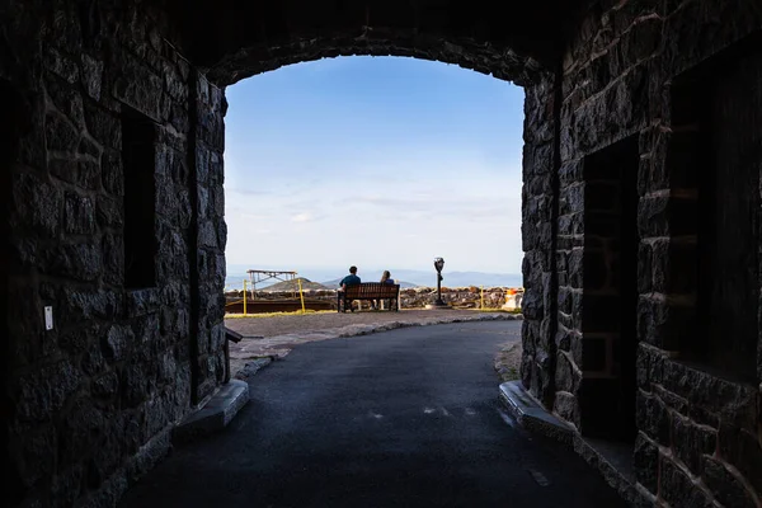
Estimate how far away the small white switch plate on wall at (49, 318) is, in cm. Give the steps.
Edge pixels: (47, 305), (49, 330)
Actual span ~ 11.7 cm
Apparent span = sqrt((49 - 47)**2 + (330 - 305)**2) = 25 px
Focal length ~ 560 px
Distance = focal length * actual span / apparent span = 560 * 11.7 / 25 = 262.1 cm
